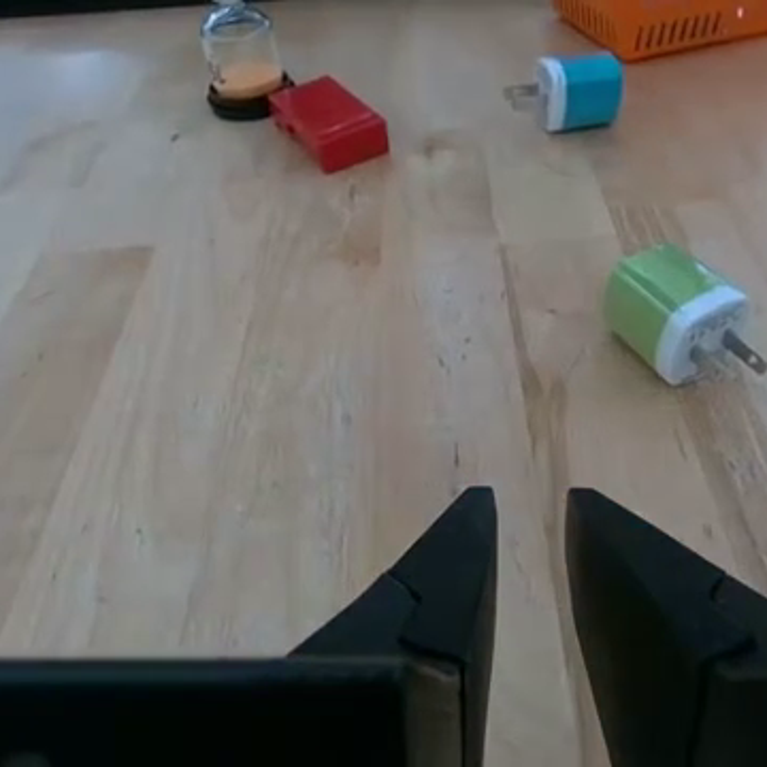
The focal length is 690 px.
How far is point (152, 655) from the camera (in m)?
0.166
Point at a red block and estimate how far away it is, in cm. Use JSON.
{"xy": [320, 113], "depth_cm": 31.8}
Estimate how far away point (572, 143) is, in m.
0.320
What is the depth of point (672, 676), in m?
0.065
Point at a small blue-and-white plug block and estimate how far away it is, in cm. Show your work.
Pixel: (572, 94)
Edges: (561, 59), (567, 131)
Apparent size = sqrt((567 - 561)**2 + (131 - 59)**2) = 72 px
Physical size ~ 3.1 cm
Depth = focal length * physical size / apparent size = 690 * 3.1 / 72 = 29.7 cm
